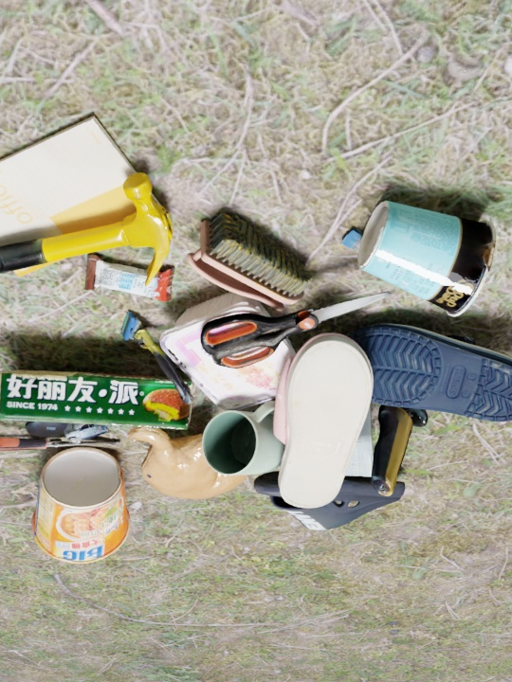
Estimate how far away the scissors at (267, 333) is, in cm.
99.0
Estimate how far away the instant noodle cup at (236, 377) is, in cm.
109.0
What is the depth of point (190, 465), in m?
1.18
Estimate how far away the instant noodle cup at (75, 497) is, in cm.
129.9
